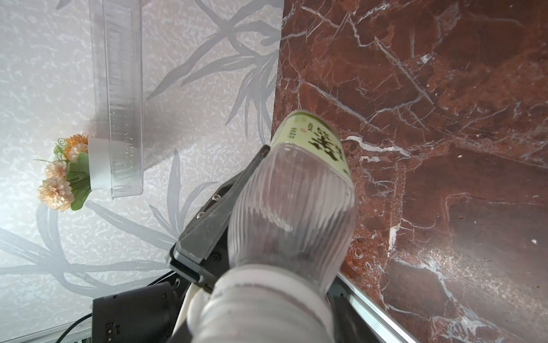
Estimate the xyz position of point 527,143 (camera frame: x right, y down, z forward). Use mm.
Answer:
(243, -25, 214)

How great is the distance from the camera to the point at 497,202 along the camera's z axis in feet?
0.764

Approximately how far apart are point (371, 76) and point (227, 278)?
1.231ft

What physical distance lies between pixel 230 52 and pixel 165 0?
6.51 inches

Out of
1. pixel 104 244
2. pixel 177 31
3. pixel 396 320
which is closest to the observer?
pixel 396 320

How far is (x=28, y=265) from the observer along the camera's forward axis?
494 millimetres

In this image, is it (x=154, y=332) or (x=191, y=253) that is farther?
(x=154, y=332)

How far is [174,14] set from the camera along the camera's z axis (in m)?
0.509

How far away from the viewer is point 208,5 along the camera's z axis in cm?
53.6

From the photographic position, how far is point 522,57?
217 millimetres

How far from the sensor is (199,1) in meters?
0.525

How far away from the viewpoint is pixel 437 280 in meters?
0.280

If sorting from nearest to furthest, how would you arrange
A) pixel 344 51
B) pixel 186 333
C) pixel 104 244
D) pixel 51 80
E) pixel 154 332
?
1. pixel 186 333
2. pixel 154 332
3. pixel 344 51
4. pixel 51 80
5. pixel 104 244

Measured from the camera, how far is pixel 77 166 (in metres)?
0.399

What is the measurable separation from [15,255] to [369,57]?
0.808 meters

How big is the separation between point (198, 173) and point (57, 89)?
329mm

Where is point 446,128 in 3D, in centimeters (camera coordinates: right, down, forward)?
(20.9, -4.8, 27.0)

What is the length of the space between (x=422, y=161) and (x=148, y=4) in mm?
596

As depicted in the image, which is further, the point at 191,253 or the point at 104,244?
the point at 104,244

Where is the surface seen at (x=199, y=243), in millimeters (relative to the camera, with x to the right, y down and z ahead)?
(-46, 42, 135)

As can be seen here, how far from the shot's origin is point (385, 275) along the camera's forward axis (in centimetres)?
34.2

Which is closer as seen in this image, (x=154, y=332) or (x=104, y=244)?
(x=154, y=332)

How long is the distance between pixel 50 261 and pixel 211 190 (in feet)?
1.311
